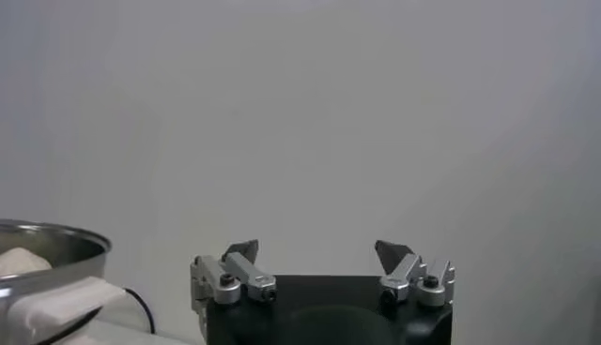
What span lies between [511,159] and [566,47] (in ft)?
0.692

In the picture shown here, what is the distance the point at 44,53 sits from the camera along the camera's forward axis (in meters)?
0.704

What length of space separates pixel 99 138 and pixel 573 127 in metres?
0.915

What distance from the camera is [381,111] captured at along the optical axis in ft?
1.867

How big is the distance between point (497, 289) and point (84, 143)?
868 millimetres

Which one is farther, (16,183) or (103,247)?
(16,183)

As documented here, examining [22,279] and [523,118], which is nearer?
[22,279]

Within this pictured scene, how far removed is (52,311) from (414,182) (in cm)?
51.5

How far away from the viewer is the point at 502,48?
53.7cm

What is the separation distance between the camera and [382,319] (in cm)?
13.0

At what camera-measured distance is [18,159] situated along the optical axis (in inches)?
27.47

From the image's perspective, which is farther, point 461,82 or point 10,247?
point 461,82

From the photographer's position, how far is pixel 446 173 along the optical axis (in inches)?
21.30

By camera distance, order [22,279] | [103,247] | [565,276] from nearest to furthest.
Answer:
[22,279]
[103,247]
[565,276]

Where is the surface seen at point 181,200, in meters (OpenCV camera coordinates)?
(-0.251, 0.054, 0.631)

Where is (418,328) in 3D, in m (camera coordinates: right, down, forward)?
(0.047, 0.064, 0.126)

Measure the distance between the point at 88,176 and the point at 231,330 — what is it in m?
0.708

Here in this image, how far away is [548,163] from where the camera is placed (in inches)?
20.18

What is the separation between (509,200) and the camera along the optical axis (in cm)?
52.0

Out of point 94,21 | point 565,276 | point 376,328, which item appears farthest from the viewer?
point 94,21

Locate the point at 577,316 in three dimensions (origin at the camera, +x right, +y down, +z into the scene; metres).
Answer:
(0.444, 0.231, 0.496)

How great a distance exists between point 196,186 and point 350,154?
0.317 m

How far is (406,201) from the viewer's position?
55.1 cm
